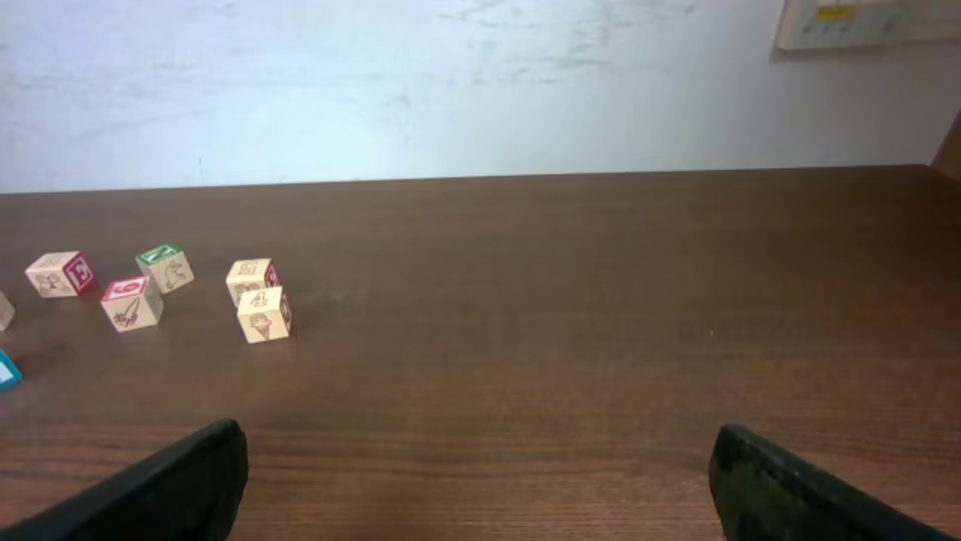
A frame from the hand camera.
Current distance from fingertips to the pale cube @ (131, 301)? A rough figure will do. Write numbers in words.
Thirty-nine centimetres.
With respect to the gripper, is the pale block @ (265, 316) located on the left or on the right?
Left.
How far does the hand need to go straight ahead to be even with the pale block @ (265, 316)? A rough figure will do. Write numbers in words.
Twenty-four centimetres.
